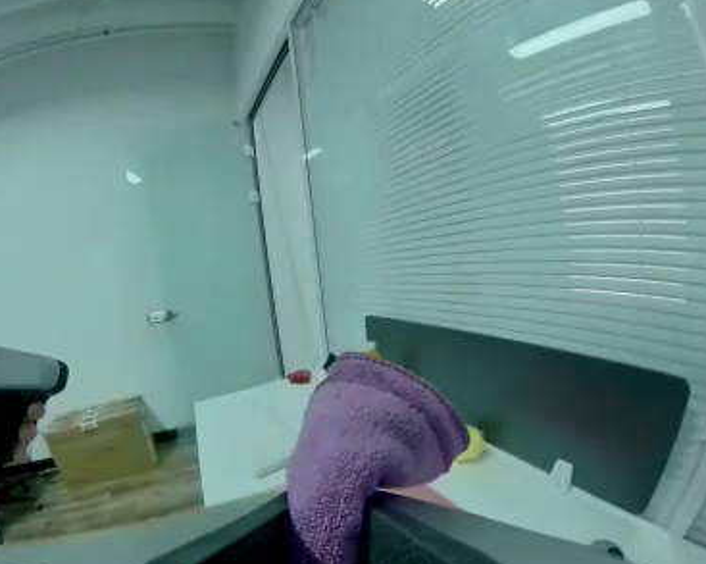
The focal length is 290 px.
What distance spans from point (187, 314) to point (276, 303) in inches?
26.04

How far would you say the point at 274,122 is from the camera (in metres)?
1.669

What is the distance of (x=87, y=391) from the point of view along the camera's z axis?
1.542m

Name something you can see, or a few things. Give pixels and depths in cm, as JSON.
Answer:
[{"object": "cloth", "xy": [356, 482], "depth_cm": 7.9}]

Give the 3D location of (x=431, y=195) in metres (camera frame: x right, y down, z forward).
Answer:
(0.187, -0.209, 0.703)

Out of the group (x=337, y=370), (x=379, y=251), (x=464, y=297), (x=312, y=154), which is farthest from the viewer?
(x=312, y=154)

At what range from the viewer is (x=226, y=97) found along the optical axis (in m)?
2.086

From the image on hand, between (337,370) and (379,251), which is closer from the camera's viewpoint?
(337,370)

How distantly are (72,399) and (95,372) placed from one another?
29.7 centimetres

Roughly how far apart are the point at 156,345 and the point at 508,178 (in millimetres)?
2229

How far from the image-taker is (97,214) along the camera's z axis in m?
1.658

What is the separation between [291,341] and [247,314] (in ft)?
1.416

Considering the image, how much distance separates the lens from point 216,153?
2046mm

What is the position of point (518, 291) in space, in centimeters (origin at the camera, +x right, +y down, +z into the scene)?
(31.2, 0.8, 52.2)

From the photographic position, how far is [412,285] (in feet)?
2.568

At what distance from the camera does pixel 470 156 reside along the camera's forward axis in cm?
59.9

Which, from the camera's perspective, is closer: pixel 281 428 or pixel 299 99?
pixel 281 428

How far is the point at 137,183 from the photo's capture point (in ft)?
5.879
